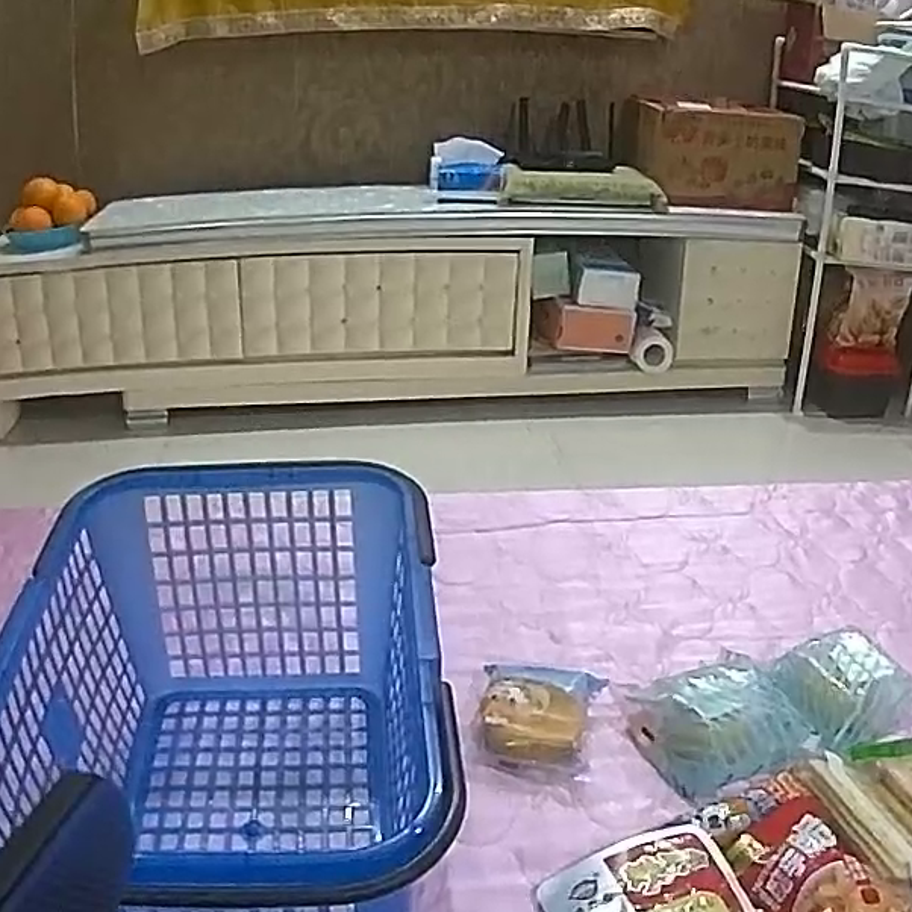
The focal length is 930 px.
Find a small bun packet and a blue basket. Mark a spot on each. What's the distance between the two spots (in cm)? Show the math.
Small bun packet: at (538, 717), depth ~ 46.0 cm
Blue basket: at (220, 724), depth ~ 46.7 cm
Gap across the image ~ 16.9 cm
Depth gap = 46.7 - 46.0 = 0.7 cm
Straight-line distance = sqrt(gap across the image**2 + depth gap**2) = sqrt(16.9**2 + 0.7**2) = 16.9 cm
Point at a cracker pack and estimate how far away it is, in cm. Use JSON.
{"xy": [879, 800], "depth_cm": 41.2}
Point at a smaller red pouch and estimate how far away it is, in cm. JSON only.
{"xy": [818, 891], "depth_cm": 36.1}
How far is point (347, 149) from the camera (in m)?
1.91
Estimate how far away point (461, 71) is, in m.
1.86
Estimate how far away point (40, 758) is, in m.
0.33
